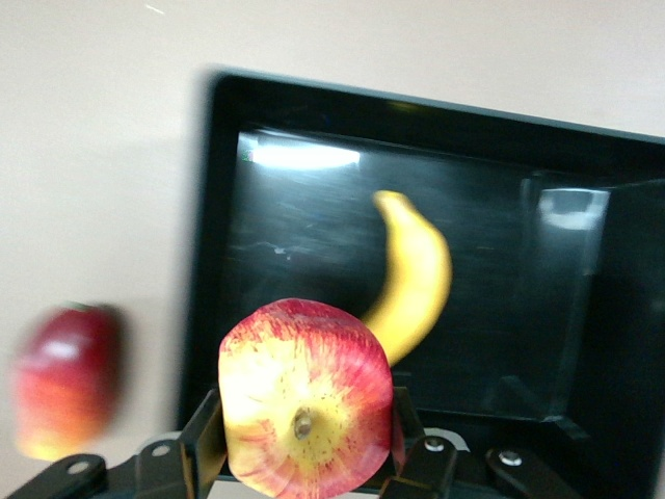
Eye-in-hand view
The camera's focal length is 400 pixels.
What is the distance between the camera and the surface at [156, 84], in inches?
I'd say 12.3 inches.
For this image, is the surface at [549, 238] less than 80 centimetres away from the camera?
Yep
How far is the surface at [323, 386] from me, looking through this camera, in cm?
Roughly 13.7 centimetres from the viewpoint.
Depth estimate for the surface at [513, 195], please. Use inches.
The depth is 13.1 inches.
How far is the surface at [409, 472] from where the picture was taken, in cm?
It's about 9.8 centimetres away.
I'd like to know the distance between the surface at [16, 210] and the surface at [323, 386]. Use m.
Roughly 0.320 metres.
